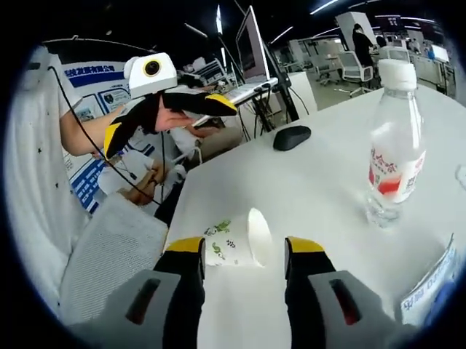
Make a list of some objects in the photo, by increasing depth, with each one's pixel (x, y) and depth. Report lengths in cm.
1. white paper cup: [245, 239], 14.1 cm
2. black computer mouse: [287, 139], 33.5 cm
3. computer monitor: [253, 62], 40.8 cm

